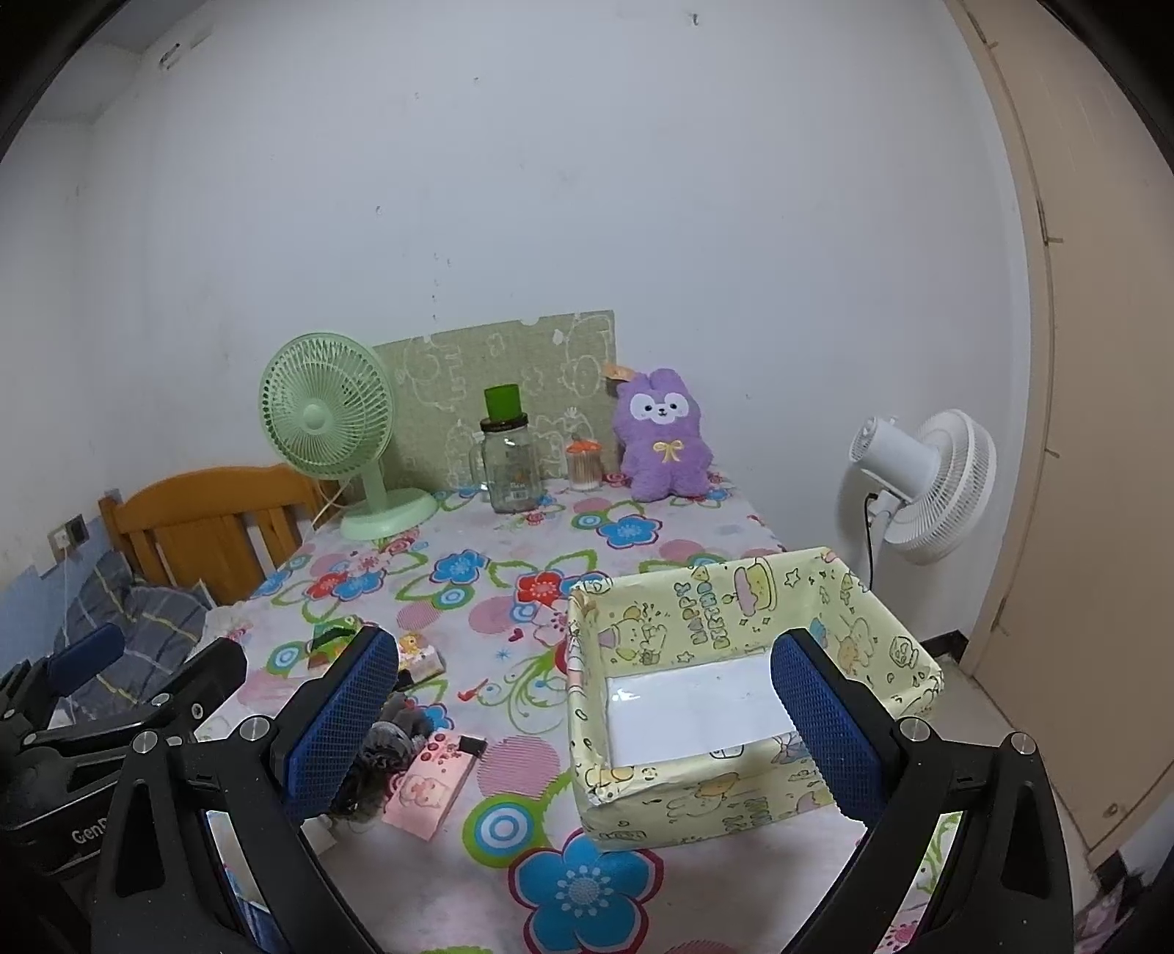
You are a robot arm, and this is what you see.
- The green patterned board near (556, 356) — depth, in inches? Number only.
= 28.4
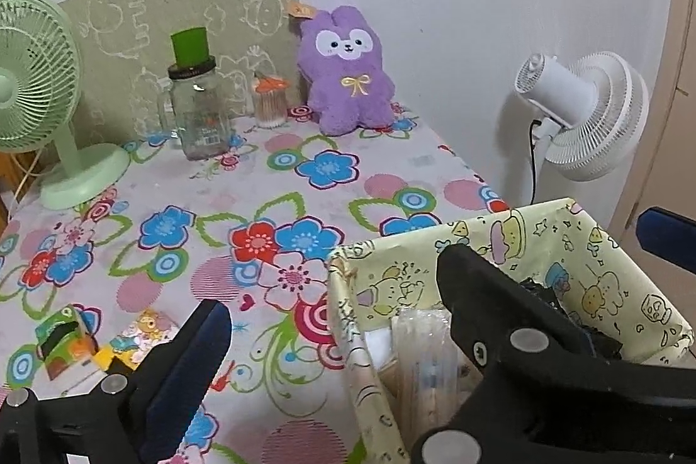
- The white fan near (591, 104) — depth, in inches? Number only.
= 25.9
